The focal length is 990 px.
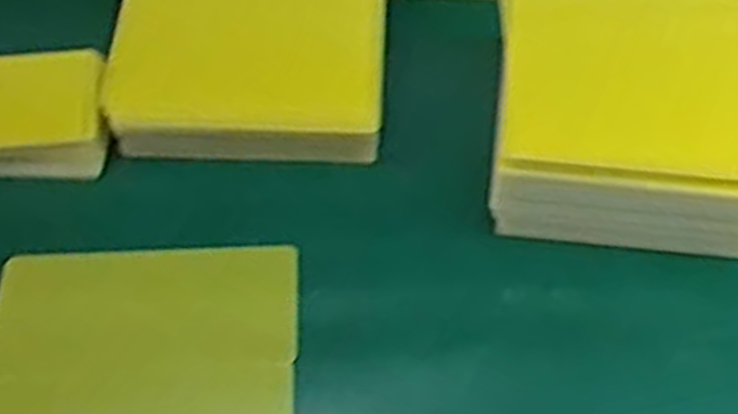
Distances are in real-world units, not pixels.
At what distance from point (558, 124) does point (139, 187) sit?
0.222 metres

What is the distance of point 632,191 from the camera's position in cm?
48.0

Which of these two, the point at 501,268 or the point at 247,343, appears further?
the point at 501,268

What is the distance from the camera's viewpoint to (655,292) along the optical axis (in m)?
0.491

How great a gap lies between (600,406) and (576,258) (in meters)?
0.091

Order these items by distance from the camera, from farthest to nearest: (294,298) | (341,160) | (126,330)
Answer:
(341,160) > (294,298) > (126,330)

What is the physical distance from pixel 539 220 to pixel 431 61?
14.1 centimetres

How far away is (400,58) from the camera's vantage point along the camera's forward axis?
590 millimetres

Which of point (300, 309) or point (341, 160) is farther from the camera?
point (341, 160)

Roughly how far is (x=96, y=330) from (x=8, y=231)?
113mm

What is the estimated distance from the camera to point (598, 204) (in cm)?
49.0

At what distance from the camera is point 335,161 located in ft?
1.804

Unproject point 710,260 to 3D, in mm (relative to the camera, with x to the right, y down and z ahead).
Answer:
(179, 28, 502)

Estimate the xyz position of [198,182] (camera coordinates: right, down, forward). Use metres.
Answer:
(-0.088, -0.012, 0.543)

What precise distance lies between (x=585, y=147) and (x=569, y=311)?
0.087 m

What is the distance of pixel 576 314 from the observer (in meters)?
0.485

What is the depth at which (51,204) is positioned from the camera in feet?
1.723

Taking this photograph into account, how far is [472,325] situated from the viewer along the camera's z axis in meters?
0.481

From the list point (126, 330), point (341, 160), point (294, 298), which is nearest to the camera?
point (126, 330)

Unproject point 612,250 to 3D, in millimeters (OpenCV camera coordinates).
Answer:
(129, 23, 511)

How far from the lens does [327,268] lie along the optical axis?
0.503 metres

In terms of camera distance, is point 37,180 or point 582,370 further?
point 37,180

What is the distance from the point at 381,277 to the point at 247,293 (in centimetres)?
7.7
